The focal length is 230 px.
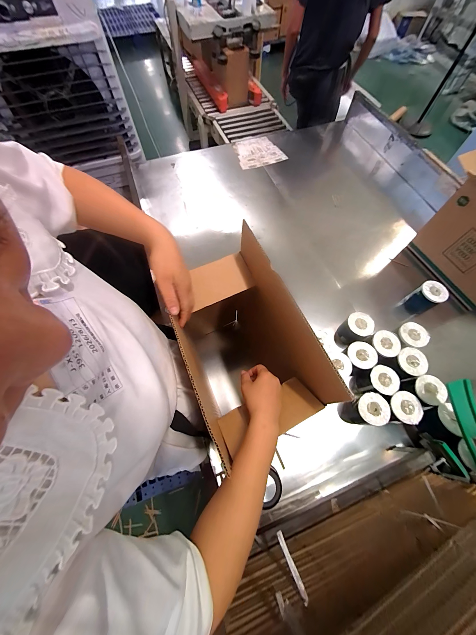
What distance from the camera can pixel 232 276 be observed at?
1.806 ft

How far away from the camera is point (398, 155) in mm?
1274

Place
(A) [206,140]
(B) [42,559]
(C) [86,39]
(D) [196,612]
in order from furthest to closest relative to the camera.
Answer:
1. (A) [206,140]
2. (C) [86,39]
3. (D) [196,612]
4. (B) [42,559]

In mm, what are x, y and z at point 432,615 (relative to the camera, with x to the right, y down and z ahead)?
(229, 351, 271)

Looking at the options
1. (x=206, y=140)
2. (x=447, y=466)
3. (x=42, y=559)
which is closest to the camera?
(x=42, y=559)

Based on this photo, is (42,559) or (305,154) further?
(305,154)

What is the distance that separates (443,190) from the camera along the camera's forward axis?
114.9 cm

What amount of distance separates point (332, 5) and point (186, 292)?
1980mm

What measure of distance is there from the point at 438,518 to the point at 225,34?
2.71m

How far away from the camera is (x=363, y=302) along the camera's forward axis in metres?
1.09

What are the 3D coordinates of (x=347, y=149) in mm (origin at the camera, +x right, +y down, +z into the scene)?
(741, -1131, 1551)

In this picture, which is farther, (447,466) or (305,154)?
(305,154)

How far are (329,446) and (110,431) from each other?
0.80 metres

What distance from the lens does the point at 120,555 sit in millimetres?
208

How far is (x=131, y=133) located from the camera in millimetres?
1395

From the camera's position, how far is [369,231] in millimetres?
1087

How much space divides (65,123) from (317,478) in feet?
6.67

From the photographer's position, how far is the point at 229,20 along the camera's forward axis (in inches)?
62.82

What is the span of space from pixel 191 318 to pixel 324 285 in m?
0.66

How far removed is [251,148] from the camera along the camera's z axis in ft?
4.58

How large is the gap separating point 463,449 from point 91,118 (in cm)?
214.7

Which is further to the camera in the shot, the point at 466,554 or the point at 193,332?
the point at 193,332

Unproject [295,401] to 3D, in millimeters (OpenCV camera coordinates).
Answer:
(112, 162, 446)
